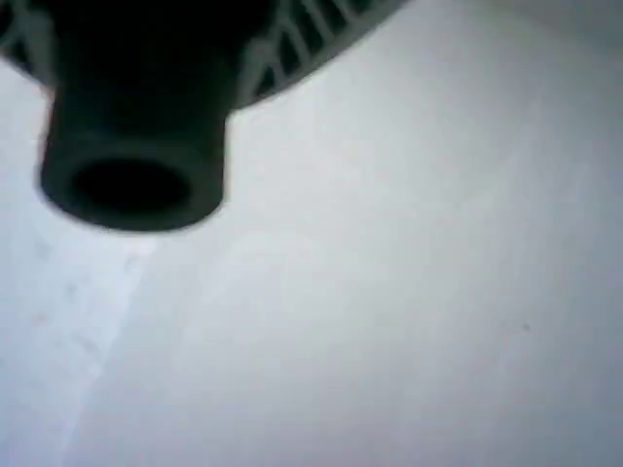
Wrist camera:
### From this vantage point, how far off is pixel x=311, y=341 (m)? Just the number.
0.253

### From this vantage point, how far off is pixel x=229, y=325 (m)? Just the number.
0.247

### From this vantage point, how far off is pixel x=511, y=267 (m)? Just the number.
0.260

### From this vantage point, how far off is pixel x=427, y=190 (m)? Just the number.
0.250

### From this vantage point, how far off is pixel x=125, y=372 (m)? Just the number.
0.244

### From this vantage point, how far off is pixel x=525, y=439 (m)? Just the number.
0.275

